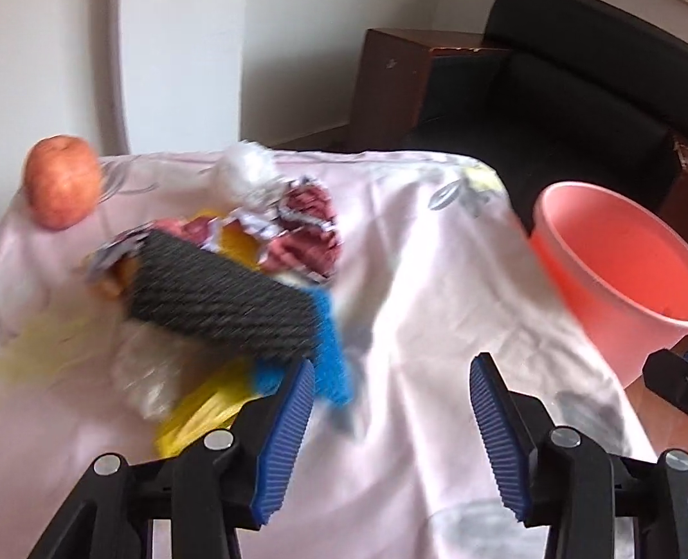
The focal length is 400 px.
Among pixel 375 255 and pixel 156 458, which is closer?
pixel 156 458

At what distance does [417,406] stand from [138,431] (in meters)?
0.16

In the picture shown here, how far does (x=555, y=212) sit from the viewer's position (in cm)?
38.9

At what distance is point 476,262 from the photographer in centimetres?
31.9

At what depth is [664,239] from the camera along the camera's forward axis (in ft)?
1.17

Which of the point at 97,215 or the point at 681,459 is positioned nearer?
the point at 681,459

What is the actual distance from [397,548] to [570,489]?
14.1cm

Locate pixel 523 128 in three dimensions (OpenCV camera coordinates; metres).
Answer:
(0.493, -0.423, 0.971)

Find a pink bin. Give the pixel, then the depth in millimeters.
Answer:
[622, 271], 412 millimeters

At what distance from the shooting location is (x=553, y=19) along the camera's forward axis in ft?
2.91

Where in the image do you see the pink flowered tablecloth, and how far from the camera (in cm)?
[416,278], 29.7 cm

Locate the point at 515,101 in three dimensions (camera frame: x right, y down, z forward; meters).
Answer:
(0.494, -0.528, 1.004)

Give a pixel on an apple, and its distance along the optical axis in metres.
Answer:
(61, 181), 0.259 metres

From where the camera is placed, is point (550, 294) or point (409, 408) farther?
point (550, 294)

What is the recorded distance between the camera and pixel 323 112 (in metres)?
1.34

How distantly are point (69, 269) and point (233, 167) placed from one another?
157 mm

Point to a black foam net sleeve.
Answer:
[218, 294]

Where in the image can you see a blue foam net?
(329,362)

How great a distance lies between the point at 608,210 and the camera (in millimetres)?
396

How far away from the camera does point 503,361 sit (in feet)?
0.82

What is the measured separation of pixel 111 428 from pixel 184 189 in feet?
0.75

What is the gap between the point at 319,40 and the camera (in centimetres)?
111.0
